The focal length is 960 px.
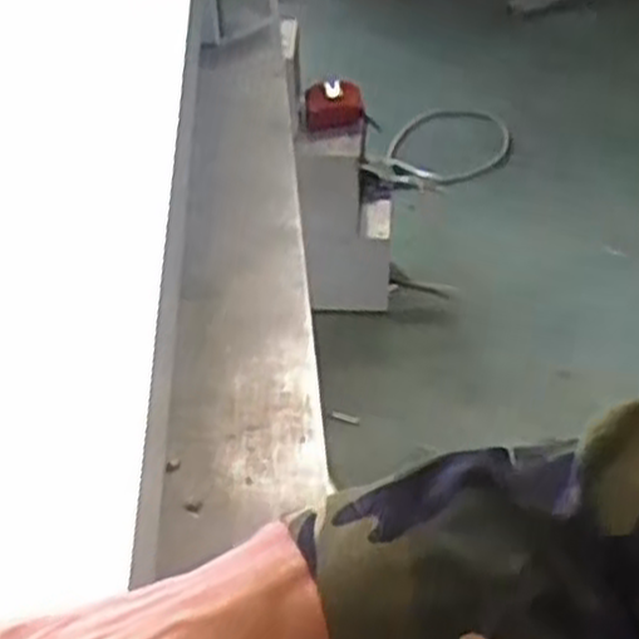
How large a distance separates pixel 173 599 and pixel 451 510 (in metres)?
0.094

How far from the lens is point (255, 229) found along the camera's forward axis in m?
0.662

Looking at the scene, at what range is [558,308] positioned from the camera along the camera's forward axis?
1.445 m

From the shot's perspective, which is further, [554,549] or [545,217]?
[545,217]

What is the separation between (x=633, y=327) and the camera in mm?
1390

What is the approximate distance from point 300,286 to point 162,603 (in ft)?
1.110

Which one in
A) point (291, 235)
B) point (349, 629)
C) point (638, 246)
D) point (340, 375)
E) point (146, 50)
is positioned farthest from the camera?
point (638, 246)

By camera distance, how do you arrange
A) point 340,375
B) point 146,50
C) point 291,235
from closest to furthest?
point 291,235, point 146,50, point 340,375

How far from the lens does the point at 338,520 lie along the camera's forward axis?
0.316 m

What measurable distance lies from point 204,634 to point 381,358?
0.890 meters

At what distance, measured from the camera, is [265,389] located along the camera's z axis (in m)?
0.548

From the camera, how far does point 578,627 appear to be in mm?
316

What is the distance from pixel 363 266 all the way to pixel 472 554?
2.835ft

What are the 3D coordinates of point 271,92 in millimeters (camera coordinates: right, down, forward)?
(-40, -192, 821)

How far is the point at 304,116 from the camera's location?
1096mm

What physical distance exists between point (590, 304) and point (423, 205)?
0.278 metres

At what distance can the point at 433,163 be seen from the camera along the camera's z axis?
5.334 ft

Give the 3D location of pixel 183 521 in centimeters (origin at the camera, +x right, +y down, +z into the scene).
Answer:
(-6.8, 10.1, 48.1)

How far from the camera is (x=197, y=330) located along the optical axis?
1.923ft

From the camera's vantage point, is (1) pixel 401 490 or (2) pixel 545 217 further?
(2) pixel 545 217

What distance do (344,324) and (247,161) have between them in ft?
1.633

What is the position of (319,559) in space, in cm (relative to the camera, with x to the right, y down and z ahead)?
(0.0, 7.6, 30.2)

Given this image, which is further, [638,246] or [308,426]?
[638,246]
